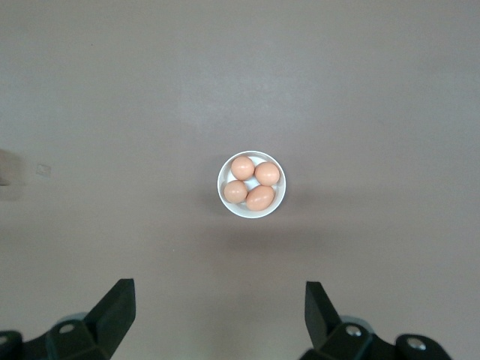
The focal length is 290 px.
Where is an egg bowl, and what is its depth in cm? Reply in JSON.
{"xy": [257, 157], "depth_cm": 52.2}
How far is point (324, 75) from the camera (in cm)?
51.7
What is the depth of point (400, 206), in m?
0.540
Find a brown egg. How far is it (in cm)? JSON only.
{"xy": [260, 196], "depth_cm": 50.4}
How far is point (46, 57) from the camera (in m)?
0.543
